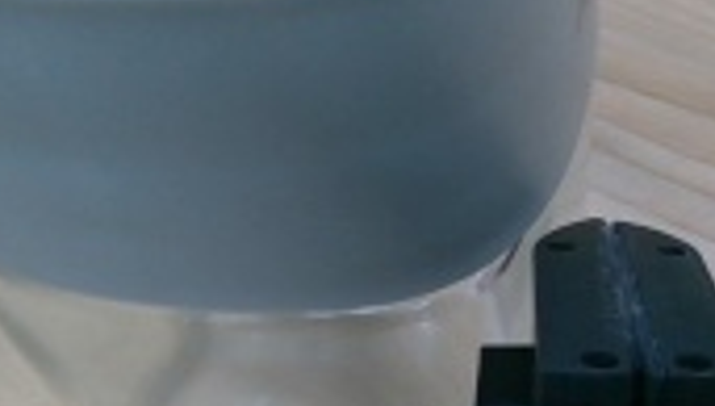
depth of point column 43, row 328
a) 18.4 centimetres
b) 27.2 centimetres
a

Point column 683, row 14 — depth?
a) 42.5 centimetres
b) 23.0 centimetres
b

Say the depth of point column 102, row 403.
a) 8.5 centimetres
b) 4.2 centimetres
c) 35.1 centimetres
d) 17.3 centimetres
d

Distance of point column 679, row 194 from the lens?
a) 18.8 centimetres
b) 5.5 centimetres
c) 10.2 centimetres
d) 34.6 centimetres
a

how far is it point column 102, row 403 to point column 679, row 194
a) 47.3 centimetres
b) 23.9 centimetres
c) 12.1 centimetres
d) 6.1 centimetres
c

